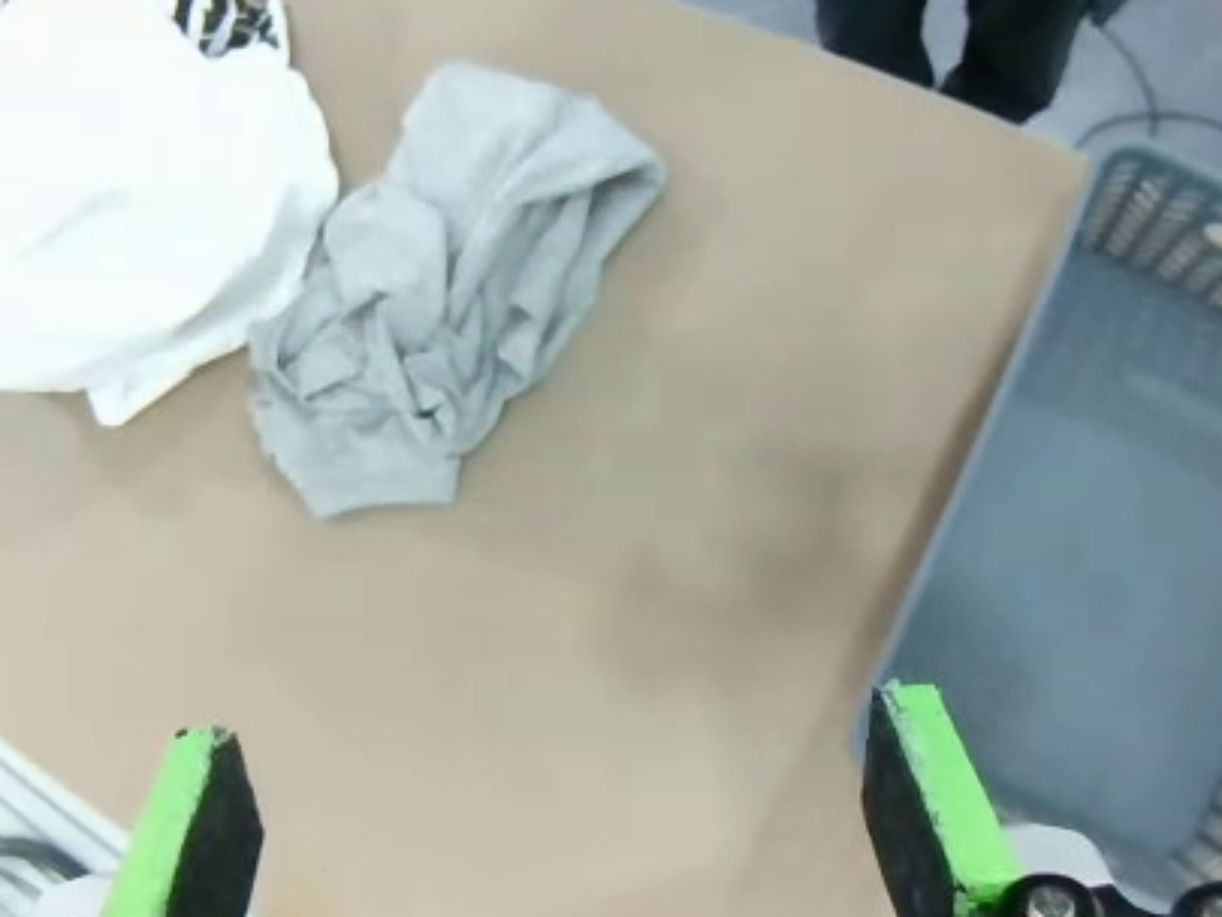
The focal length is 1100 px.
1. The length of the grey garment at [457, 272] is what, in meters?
0.264 meters or so.
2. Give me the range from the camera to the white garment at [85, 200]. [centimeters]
The white garment at [85, 200] sits about 50.6 centimeters away.
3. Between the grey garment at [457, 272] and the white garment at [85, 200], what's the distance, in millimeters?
Approximately 198 millimeters.
